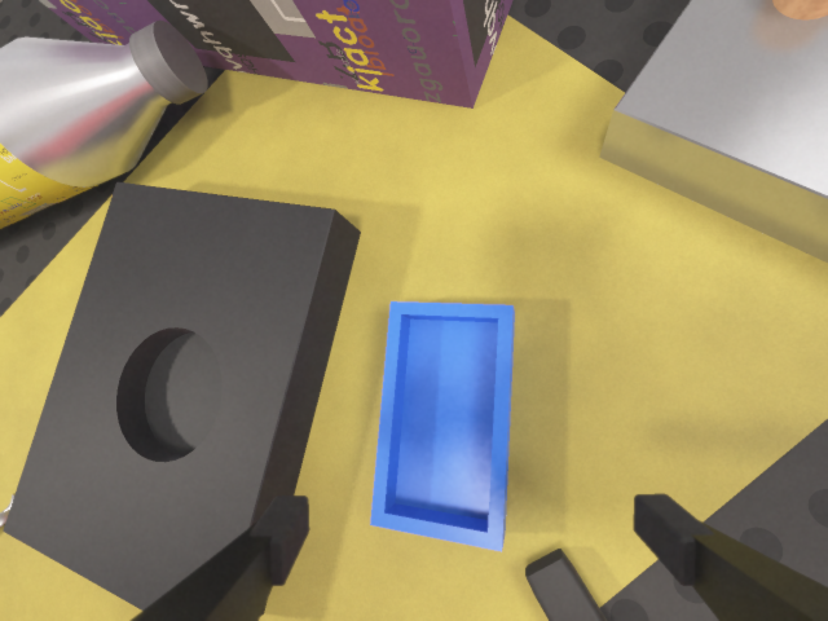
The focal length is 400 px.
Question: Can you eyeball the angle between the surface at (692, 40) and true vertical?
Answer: About 90°.

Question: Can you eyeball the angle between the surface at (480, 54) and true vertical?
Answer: About 0°.

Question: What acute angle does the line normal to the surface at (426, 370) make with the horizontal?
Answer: About 90°.

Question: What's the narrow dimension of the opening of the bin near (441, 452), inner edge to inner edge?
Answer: About 4 cm.

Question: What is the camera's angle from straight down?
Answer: About 19°.

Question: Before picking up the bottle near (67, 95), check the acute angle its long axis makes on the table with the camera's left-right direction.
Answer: About 13°.

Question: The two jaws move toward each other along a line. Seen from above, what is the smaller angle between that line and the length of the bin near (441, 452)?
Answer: About 85°.

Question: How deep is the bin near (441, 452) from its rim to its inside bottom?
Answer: About 1 cm.

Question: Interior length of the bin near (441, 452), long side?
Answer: About 7 cm.

